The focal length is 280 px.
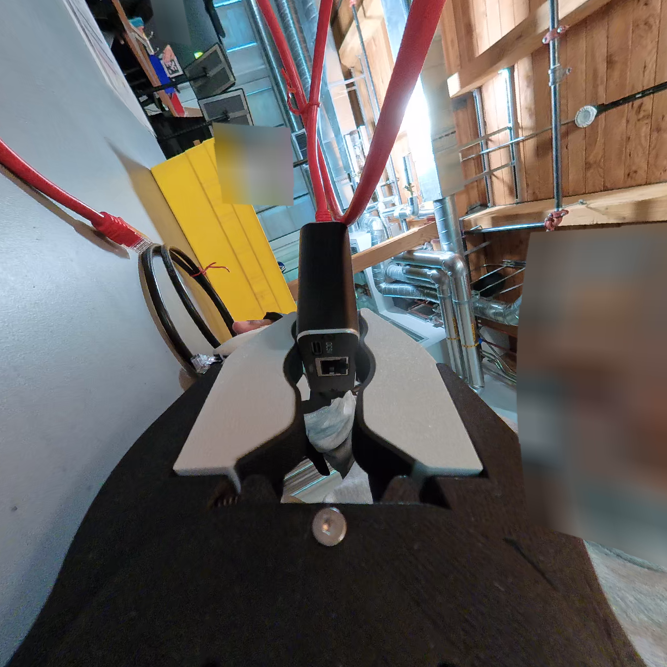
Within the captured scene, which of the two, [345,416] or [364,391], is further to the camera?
[345,416]

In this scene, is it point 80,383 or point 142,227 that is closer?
point 80,383

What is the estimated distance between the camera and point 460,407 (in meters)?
0.078

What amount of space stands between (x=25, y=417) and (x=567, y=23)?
3085 mm

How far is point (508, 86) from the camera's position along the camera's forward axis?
7.923ft

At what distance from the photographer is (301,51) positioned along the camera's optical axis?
166.67 inches

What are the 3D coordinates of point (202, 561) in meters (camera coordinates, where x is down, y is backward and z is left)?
(0.037, -0.046, 0.021)

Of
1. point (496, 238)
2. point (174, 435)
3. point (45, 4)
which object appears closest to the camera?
point (174, 435)

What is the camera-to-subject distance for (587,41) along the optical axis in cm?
192.4

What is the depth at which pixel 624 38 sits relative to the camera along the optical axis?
1766mm

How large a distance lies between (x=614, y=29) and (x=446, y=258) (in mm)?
1660

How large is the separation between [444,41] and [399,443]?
4.086m

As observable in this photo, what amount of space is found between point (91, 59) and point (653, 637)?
2.505 ft

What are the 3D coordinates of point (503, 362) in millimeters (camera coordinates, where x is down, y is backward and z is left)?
(341, -3299, -1985)

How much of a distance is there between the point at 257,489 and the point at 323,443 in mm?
307

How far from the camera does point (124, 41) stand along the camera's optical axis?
224.6cm

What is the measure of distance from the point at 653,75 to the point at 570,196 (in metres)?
0.801

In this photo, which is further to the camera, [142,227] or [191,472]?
[142,227]

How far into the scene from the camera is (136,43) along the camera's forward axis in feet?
7.768

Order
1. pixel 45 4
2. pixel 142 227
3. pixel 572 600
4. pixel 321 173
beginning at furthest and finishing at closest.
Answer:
pixel 45 4, pixel 142 227, pixel 321 173, pixel 572 600

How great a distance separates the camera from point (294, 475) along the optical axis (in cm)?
311.2

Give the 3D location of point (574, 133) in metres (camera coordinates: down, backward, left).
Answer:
(-1.553, -2.206, -1.876)

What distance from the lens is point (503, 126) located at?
2680 millimetres
